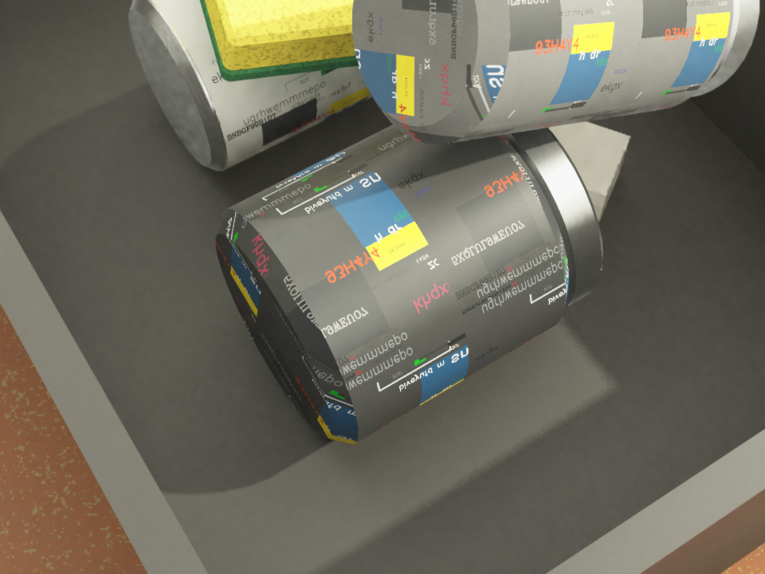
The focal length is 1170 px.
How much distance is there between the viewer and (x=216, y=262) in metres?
0.458

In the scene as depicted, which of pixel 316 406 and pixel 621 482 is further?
pixel 621 482

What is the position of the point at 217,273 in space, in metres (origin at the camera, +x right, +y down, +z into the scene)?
(-0.064, -0.005, 0.456)

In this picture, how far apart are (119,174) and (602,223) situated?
0.647ft

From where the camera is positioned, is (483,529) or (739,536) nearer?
(739,536)

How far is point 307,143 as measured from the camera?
48.7cm

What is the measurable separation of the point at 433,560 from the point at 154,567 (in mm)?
143

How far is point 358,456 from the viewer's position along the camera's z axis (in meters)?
0.418

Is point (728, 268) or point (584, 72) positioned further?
point (728, 268)

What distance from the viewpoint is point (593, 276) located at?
398 mm

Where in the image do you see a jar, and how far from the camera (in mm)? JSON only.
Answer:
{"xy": [407, 269], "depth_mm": 359}

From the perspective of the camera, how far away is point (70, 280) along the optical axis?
0.454 m

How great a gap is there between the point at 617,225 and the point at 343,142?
0.118 m

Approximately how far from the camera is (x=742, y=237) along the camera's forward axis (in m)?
0.465

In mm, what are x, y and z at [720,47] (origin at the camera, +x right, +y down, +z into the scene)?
(108, -76, 373)

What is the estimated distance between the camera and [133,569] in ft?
1.311

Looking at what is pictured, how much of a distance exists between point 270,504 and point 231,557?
0.075ft

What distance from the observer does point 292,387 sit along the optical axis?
403 mm
